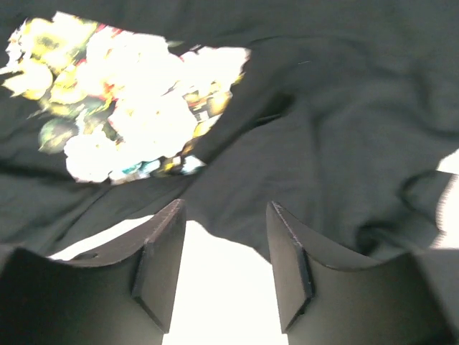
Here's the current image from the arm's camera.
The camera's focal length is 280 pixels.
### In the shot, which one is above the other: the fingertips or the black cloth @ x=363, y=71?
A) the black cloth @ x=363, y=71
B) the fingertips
A) the black cloth @ x=363, y=71

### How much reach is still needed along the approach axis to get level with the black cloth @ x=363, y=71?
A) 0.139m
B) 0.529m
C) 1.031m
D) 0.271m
A) 0.139m

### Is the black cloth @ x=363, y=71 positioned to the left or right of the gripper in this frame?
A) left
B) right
B) right

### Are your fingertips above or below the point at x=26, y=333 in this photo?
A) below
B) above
B) above

